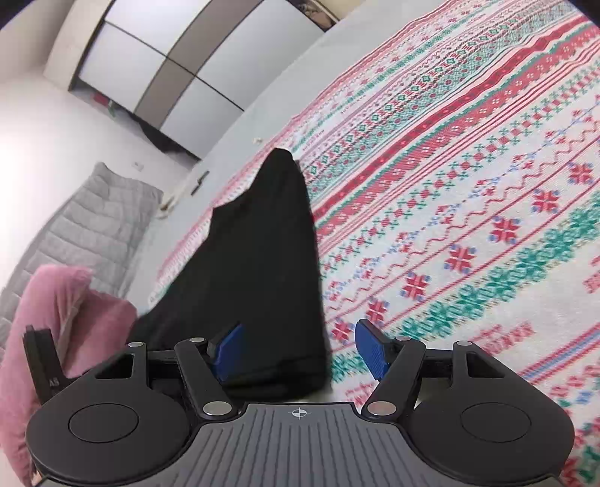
measured distance the surface at <326, 235> to the surface at <303, 107>: 14.2 inches
farther item, the surface at <198, 125> vs the surface at <314, 208>: The surface at <198, 125>
the surface at <303, 107> vs the surface at <185, 82> closest: The surface at <303, 107>
farther target (the surface at <350, 129>, the surface at <484, 313>): The surface at <350, 129>
range the surface at <198, 125> to the surface at <185, 82>: 15.1 inches
depth to the surface at <326, 235>: 8.5 inches
the surface at <350, 129> to the surface at <314, 208> straight line: 4.1 inches
